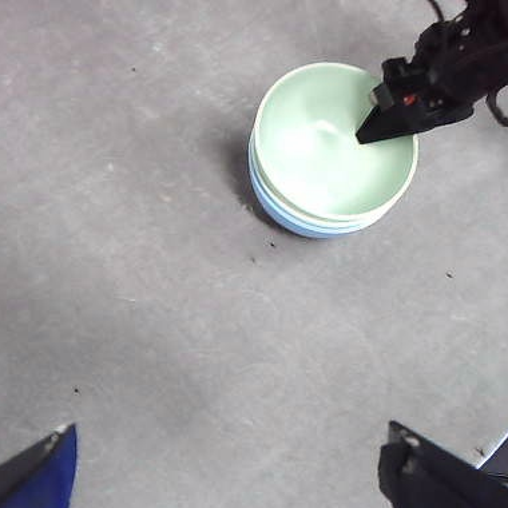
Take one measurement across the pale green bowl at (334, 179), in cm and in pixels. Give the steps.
Actual span ~ 14.7 cm
Edge pixels: (286, 76), (378, 217)
Span in the image = sqrt((378 - 286)**2 + (217 - 76)**2) = 168 px
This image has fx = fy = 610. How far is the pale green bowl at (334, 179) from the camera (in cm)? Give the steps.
Distance = focal length * actual span / span in the image = 610 * 14.7 / 168 = 53.4 cm
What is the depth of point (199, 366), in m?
0.503
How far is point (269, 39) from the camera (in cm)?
67.0
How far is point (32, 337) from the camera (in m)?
0.496
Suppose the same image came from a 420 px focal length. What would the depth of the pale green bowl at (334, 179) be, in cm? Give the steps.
Distance = focal length * actual span / span in the image = 420 * 14.7 / 168 = 36.8 cm
